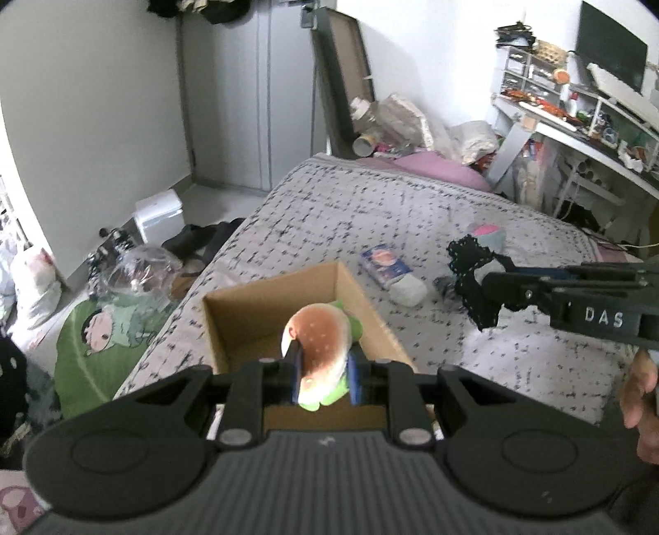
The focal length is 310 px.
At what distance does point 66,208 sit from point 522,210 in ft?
4.845

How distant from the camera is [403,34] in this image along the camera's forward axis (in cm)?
82.6

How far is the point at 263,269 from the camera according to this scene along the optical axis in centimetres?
44.4

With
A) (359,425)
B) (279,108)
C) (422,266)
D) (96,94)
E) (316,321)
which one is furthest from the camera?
(279,108)

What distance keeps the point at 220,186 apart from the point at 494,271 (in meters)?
1.589

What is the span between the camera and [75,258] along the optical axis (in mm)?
945

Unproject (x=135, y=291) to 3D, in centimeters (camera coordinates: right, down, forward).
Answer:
(-67.4, 6.0, 93.5)

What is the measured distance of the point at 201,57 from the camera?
3.542 feet

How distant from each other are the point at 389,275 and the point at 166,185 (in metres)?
1.389

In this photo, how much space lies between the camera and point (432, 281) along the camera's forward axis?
450 millimetres

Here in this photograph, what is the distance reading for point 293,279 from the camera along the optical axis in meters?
0.323

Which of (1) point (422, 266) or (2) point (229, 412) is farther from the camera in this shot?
(1) point (422, 266)

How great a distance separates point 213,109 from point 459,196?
4.028 ft

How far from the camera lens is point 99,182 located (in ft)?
3.174

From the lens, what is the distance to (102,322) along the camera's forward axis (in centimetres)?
86.4

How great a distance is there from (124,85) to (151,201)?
0.549 m

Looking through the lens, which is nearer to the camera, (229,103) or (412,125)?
(412,125)

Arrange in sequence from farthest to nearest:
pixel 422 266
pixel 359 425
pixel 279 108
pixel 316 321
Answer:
pixel 279 108
pixel 422 266
pixel 359 425
pixel 316 321

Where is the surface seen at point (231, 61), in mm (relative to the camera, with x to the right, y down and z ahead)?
(-419, -949, 1069)

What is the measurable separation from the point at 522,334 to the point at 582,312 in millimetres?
302

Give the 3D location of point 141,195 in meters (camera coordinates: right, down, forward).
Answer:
(-0.873, -0.376, 1.226)

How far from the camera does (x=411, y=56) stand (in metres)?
0.875

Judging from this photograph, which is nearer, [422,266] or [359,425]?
[359,425]
